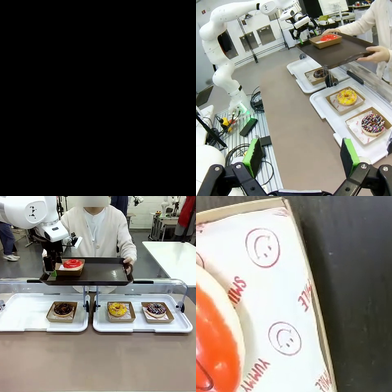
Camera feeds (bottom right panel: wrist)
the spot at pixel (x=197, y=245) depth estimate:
158 mm
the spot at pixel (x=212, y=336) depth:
143 mm
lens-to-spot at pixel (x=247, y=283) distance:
161 mm
